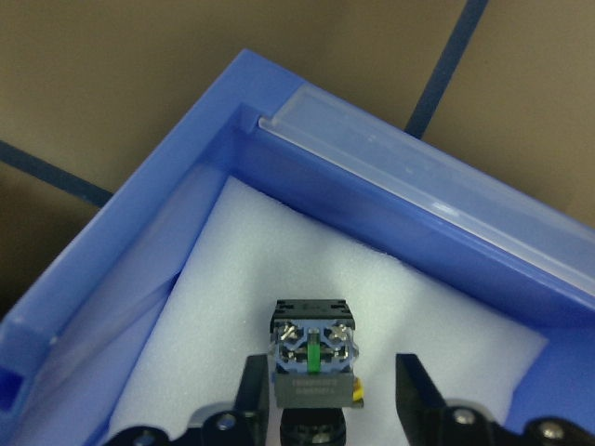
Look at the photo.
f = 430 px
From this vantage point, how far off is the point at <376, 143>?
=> approximately 0.171 meters
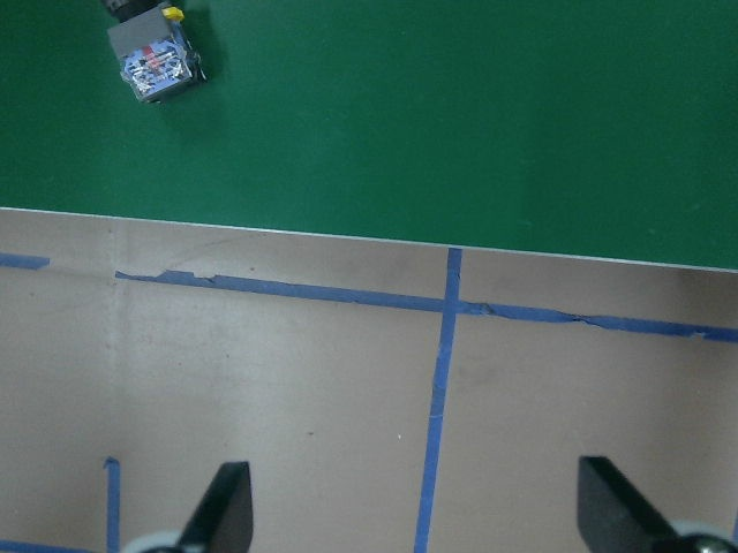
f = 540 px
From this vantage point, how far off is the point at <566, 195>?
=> approximately 0.309 meters
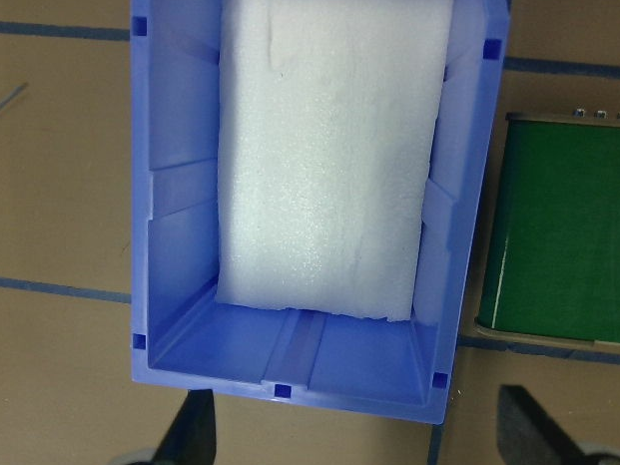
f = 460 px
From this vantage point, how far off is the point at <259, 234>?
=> approximately 0.385 meters
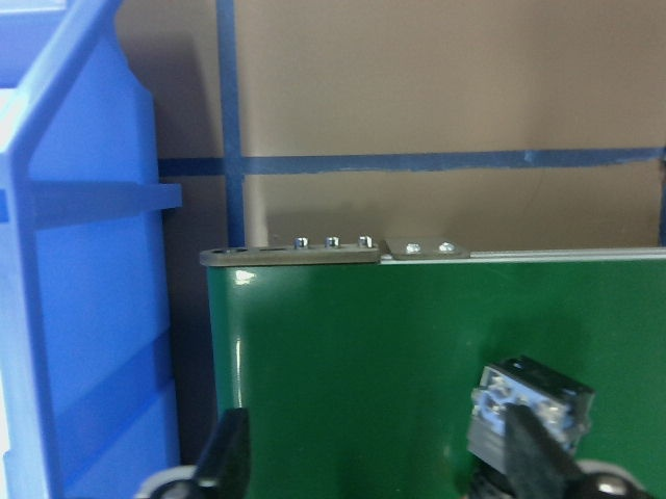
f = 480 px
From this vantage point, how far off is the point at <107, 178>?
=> approximately 0.210 meters
